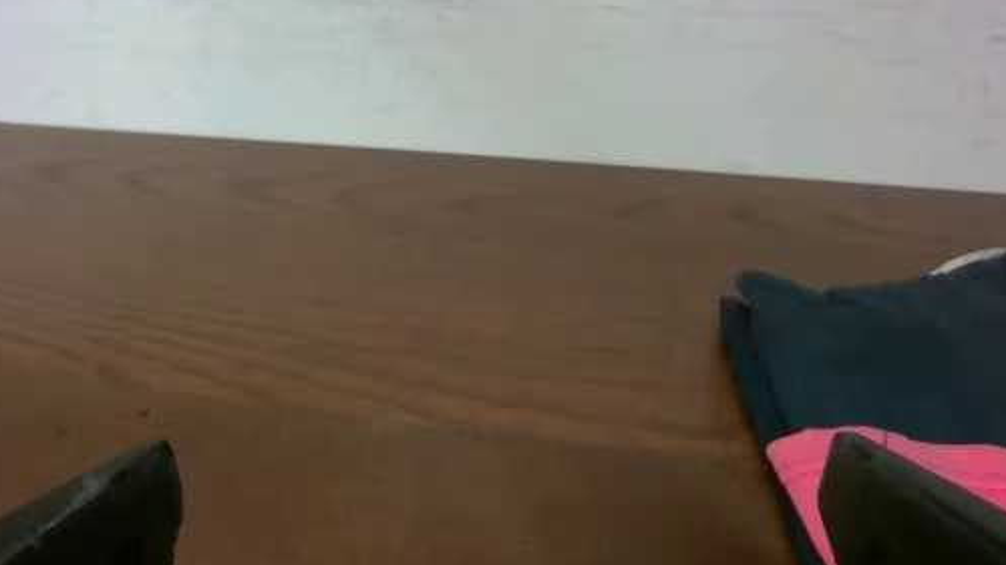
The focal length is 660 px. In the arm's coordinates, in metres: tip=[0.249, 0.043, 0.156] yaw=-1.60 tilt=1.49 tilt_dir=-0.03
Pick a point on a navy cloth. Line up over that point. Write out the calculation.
Navy cloth: pixel (986, 354)
Where the gripper would land: below the picture
Error right in the picture ≈ 0.238 m
Error up in the picture ≈ 0.189 m
Picture right, in the arm's axes = (cos(yaw), sin(yaw)) = (cos(-1.60), sin(-1.60)) = (-0.029, -1.000)
Picture up, in the arm's axes = (-sin(yaw), cos(yaw)) = (1.000, -0.029)
Move = error right × picture right + error up × picture up = 0.238 × (-0.029, -1.000) + 0.189 × (1.000, -0.029) = (0.182, -0.243) m
Target = tip + move = (0.249, 0.043) + (0.182, -0.243) = (0.431, -0.200) m
Length of the move = √(0.182² + (-0.243)²) = 0.304 m
Lined up before the move (within 0.02 m)? 0.304 ≥ 0.02, so no
